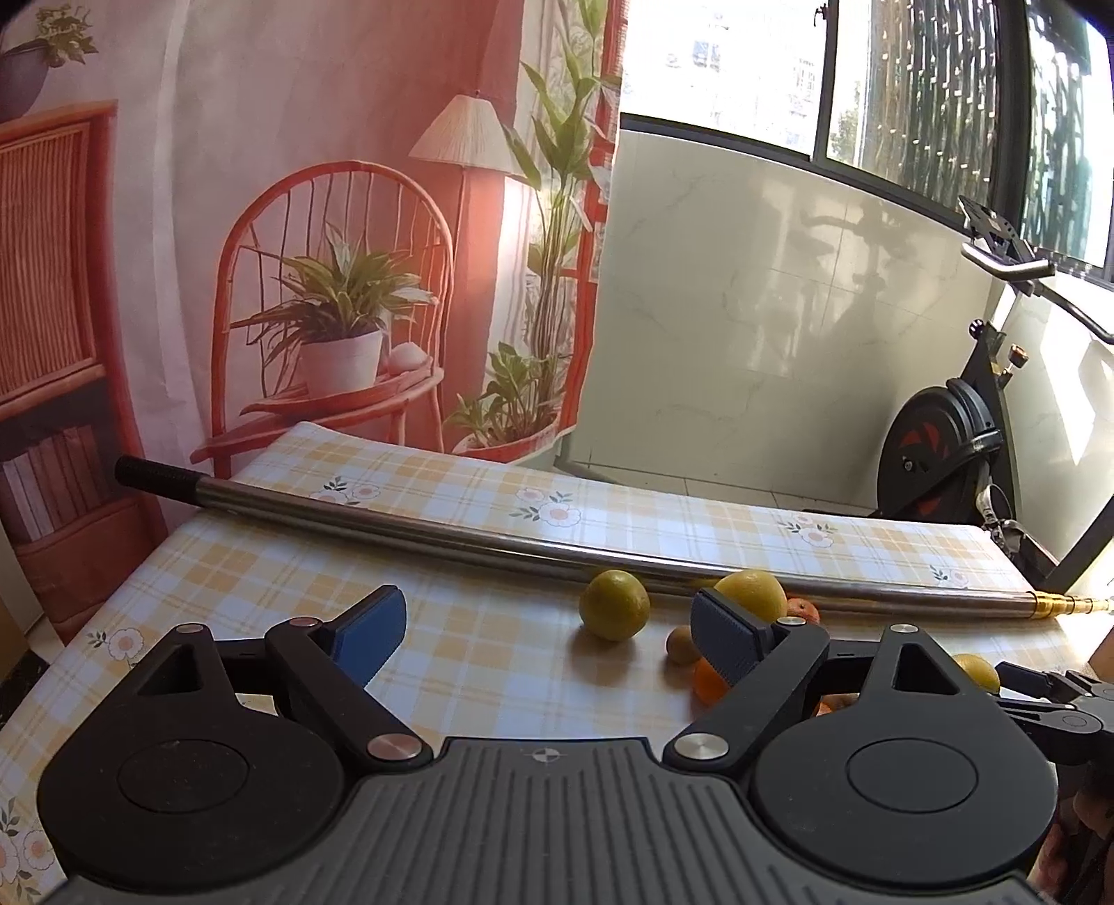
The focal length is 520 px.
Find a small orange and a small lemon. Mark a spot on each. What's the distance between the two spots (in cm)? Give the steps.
Small orange: at (705, 693), depth ≈ 29.5 cm
Small lemon: at (613, 601), depth ≈ 32.9 cm
Offset across the image ≈ 7.8 cm
Depth offset = 32.9 - 29.5 = 3.4 cm
Total distance = √(offset across the image² + depth offset²) = √(7.8² + 3.4²) = 8.5 cm
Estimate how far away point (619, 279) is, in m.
1.315
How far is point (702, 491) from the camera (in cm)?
152.8
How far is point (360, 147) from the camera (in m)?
0.565
